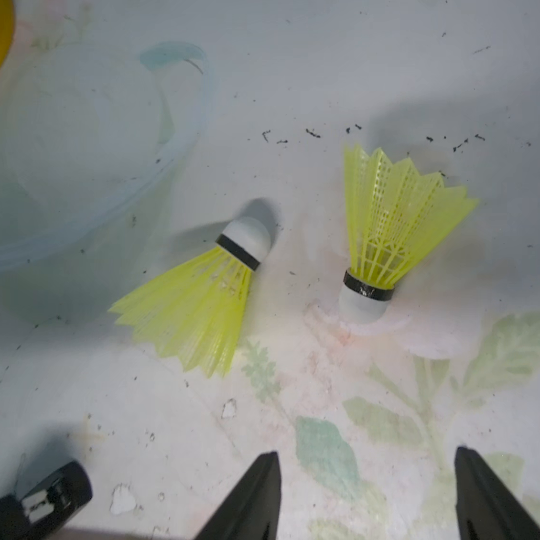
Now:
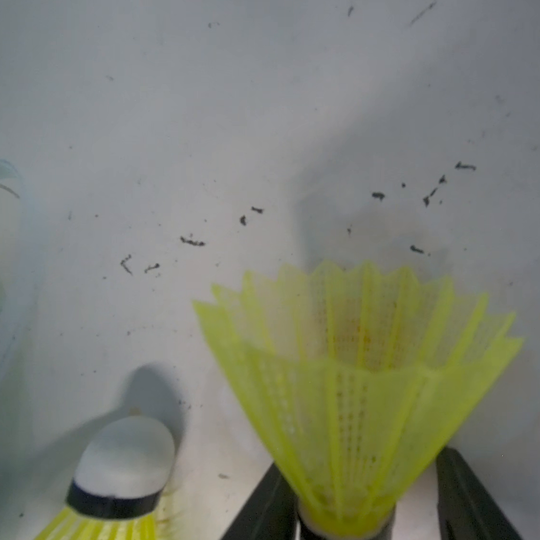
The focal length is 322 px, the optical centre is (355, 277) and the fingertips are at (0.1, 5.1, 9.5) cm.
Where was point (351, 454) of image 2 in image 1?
[397, 217]
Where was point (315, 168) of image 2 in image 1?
[393, 115]
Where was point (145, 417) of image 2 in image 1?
[260, 222]
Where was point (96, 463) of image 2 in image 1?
[238, 228]
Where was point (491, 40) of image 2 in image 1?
[512, 77]
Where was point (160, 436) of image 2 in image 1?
[267, 235]
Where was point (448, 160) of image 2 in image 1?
[471, 131]
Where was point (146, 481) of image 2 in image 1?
[259, 251]
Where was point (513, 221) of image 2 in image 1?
[495, 172]
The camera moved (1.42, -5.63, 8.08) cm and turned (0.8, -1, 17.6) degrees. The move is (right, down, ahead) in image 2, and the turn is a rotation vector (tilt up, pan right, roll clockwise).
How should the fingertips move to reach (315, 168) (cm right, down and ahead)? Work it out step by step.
In image 1: (393, 115)
Lens distortion: small, but non-square pixels can throw off triangulation
Depth by eye ≈ 10.8 cm
Right of the camera ≈ -1.3 cm
Down from the camera ≈ -3.4 cm
Offset = (right, down, depth) − fingertips = (-1.3, -3.4, 10.8) − (0.1, 5.1, 9.5) = (-1.4, -8.5, 1.3) cm
Between the fingers? no
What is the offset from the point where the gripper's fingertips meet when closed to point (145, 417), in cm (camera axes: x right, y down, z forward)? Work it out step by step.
In image 1: (260, 222)
Lens distortion: small, but non-square pixels can throw off triangulation
Depth by eye ≈ 11.8 cm
Right of the camera ≈ -7.8 cm
Down from the camera ≈ 4.8 cm
Offset = (right, down, depth) − fingertips = (-7.8, 4.8, 11.8) − (0.1, 5.1, 9.5) = (-7.9, -0.3, 2.3) cm
Between the fingers? no
